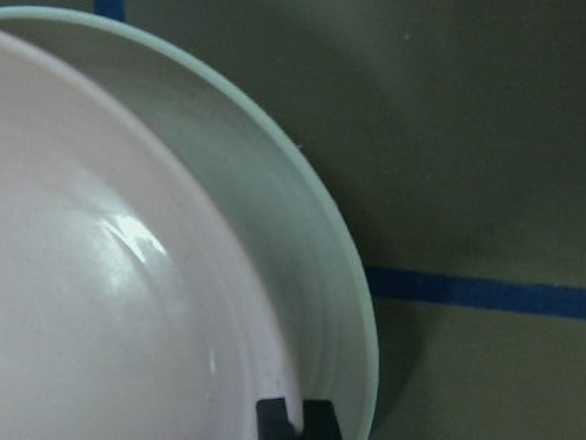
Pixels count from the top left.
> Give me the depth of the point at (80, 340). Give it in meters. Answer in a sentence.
The depth is 0.189 m.
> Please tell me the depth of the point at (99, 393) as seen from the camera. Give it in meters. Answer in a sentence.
It's 0.199 m away.
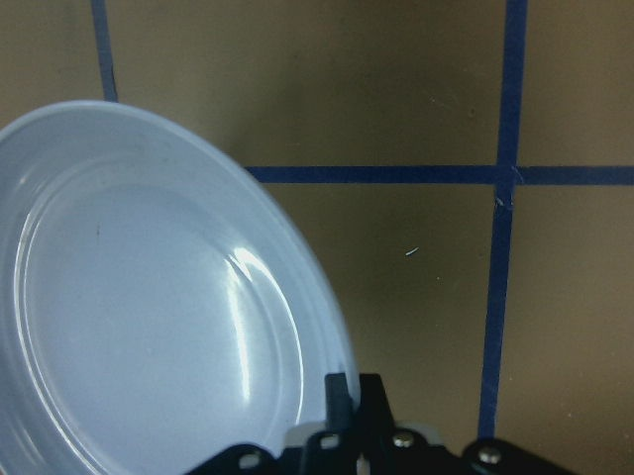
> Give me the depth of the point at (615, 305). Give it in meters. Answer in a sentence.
The depth is 0.249 m.
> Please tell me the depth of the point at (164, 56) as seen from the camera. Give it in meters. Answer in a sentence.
It's 0.277 m away.
